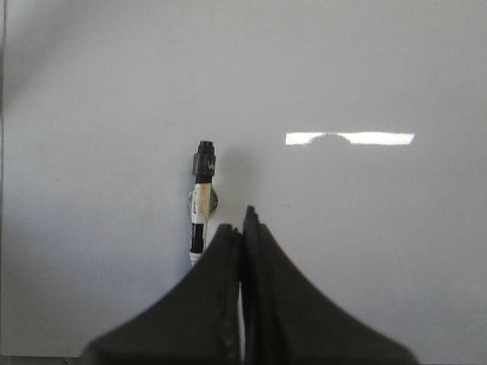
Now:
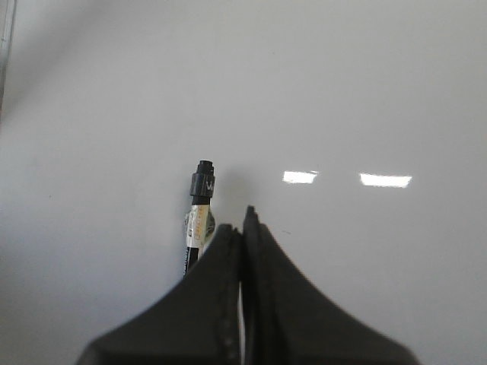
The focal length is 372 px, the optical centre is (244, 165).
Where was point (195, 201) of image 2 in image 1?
[198, 180]
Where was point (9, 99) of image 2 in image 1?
[9, 87]
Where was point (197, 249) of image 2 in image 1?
[202, 225]
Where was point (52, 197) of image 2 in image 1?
[60, 181]
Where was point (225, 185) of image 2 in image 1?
[226, 162]
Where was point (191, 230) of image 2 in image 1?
[195, 207]
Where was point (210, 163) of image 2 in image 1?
[210, 143]
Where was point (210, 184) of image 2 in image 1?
[211, 163]
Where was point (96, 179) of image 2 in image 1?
[101, 162]
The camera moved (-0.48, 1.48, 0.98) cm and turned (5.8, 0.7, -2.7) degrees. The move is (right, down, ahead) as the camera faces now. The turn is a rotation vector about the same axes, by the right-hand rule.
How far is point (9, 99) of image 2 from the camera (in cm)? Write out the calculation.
Match in image 1: (9, 87)
Lens distortion: small
Corrected for the turn = (9, 87) rotated by (-5.8, -0.7, 2.7) degrees = (10, 114)
Shift in y = 114 − 99 = 15 px
Pixels from centre = 114 − 165 = -51 px
Depth = (focal length × move down − pixels from centre × move ahead) ÷ shift = (372 × 1.48 − (-51) × 0.98) ÷ 15 = (550.56 − (-49.98)) ÷ 15 = 600.54 ÷ 15 = 40.0 cm
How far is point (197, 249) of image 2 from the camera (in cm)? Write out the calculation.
Match in image 1: (202, 225)
Lens distortion: small
Corrected for the turn = (202, 225) rotated by (-5.8, -0.7, 2.7) degrees = (193, 262)
Shift in y = 262 − 249 = 13 px
Pixels from centre = 262 − 165 = 97 px
Depth = (focal length × move down − pixels from centre × move ahead) ÷ shift = (372 × 1.48 − 97 × 0.98) ÷ 13 = (550.56 − 95.06) ÷ 13 = 455.5 ÷ 13 = 35.0 cm
